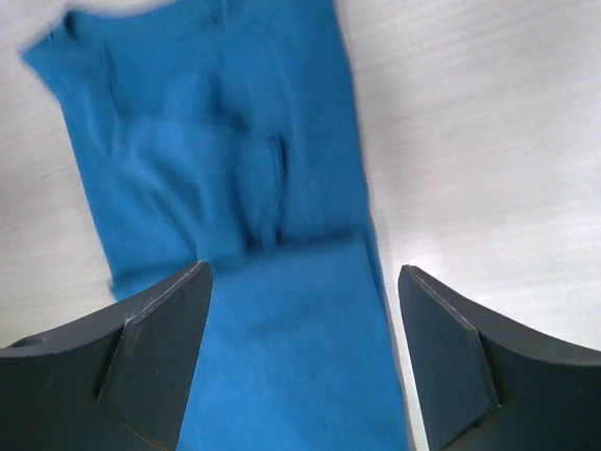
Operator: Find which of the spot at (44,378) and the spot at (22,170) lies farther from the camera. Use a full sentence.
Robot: Of the spot at (44,378) and the spot at (22,170), the one farther from the camera is the spot at (22,170).
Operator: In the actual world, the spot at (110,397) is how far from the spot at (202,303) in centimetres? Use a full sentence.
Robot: distance from the spot at (110,397) to the spot at (202,303) is roughly 6.3 centimetres
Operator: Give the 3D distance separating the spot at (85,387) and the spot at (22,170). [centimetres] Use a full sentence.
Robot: The spot at (85,387) and the spot at (22,170) are 38.2 centimetres apart.
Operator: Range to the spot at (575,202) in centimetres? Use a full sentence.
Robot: The estimated depth of the spot at (575,202) from the camera is 21.9 centimetres.
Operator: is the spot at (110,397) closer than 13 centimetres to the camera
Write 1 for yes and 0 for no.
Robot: 1
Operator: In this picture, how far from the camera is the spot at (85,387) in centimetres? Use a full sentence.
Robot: As far as I can tell, the spot at (85,387) is 6.8 centimetres from the camera.
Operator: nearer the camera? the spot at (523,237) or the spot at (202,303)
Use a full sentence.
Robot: When the spot at (523,237) and the spot at (202,303) are compared by distance to the camera, the closer is the spot at (202,303).
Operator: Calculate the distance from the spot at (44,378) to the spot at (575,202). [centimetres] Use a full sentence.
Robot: From the spot at (44,378) to the spot at (575,202) it is 25.1 centimetres.
